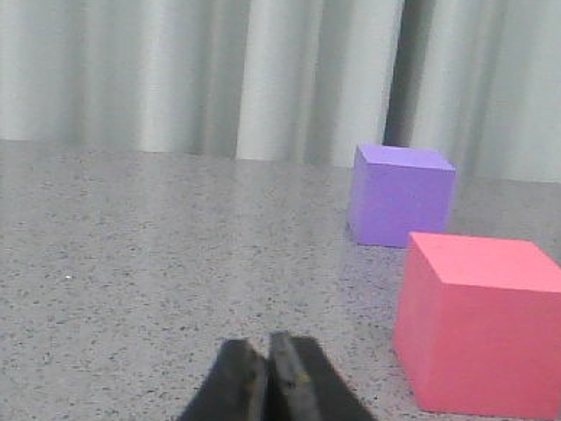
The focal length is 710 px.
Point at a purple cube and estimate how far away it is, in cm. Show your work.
Pixel: (401, 184)
Edge pixels: (351, 192), (448, 201)
Size in pixels = sqrt((448 - 351)^2 + (201 - 192)^2) = 97 px
True size ≈ 6.7 cm
Depth = focal length * true size / size in pixels = 710 * 6.7 / 97 = 49.0 cm
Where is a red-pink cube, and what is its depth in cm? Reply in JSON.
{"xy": [487, 313], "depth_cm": 29.1}
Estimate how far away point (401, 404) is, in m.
0.309
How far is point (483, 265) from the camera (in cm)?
30.8
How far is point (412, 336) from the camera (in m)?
0.325
